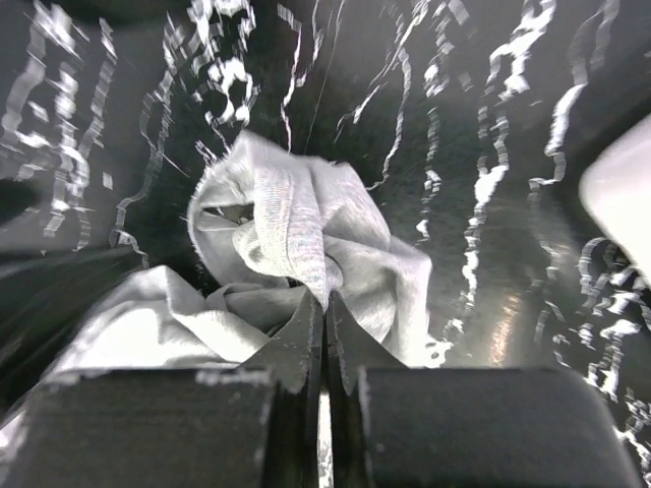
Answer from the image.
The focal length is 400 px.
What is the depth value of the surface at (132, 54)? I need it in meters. 0.275
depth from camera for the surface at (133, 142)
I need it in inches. 11.0
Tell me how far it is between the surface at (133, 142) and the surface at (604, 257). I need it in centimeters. 33.6
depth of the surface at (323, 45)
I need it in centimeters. 27.0
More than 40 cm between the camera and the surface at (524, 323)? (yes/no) no
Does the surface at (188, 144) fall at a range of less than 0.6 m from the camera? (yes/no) yes
